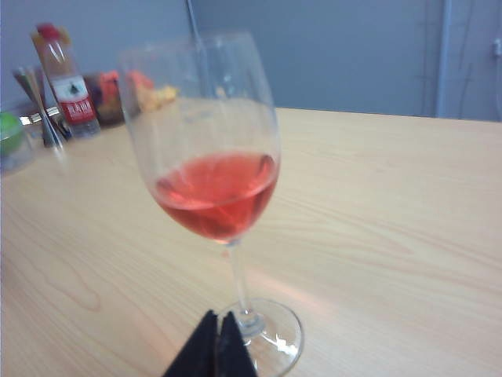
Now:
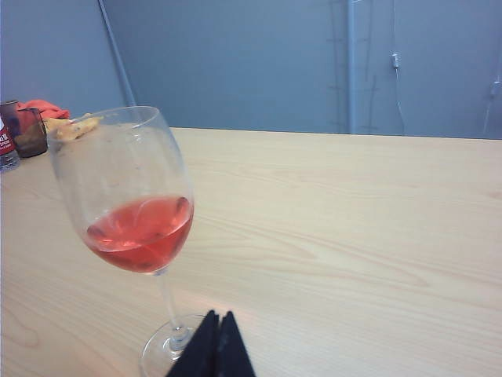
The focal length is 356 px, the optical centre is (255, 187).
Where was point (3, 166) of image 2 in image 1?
[85, 134]
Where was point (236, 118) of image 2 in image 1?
[308, 107]
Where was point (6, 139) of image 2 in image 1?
[89, 108]
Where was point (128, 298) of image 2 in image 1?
[193, 271]
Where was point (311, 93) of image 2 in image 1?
[394, 82]
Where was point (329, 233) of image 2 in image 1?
[428, 227]
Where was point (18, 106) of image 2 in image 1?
[102, 78]
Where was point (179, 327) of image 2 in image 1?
[248, 310]
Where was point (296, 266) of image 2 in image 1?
[388, 260]
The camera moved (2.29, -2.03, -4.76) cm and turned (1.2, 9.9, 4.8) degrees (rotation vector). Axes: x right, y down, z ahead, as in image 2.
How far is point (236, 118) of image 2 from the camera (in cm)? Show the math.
Same point in image 1: (308, 107)
Lens distortion: small
Corrected for the turn = (308, 107) rotated by (-1.2, -9.9, -4.8) degrees = (240, 114)
Parallax in x = 240 - 236 = 4 px, too small to triangulate
Depth by eye: about 224.2 cm
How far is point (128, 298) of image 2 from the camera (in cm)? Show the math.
Same point in image 1: (193, 271)
Lens distortion: small
Corrected for the turn = (193, 271) rotated by (-1.2, -9.9, -4.8) degrees = (135, 291)
Parallax in x = 135 - 128 = 7 px, too small to triangulate
Depth by eye: about 37.9 cm
